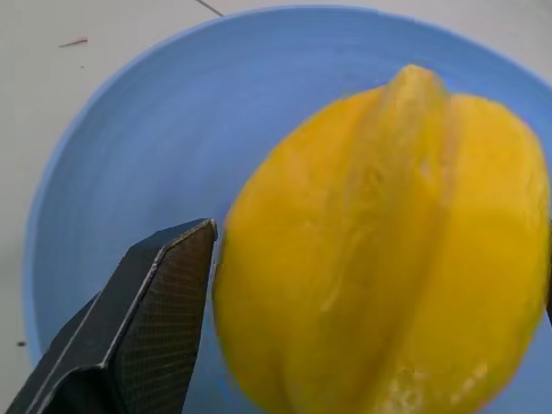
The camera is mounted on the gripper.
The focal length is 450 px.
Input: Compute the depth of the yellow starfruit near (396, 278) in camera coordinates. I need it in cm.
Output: Around 6.8cm
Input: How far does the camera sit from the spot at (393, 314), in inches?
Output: Around 2.7in
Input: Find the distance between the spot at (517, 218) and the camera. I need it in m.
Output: Around 0.074m
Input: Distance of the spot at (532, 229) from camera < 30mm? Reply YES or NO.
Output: NO
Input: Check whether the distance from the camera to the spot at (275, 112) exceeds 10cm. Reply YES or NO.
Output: YES
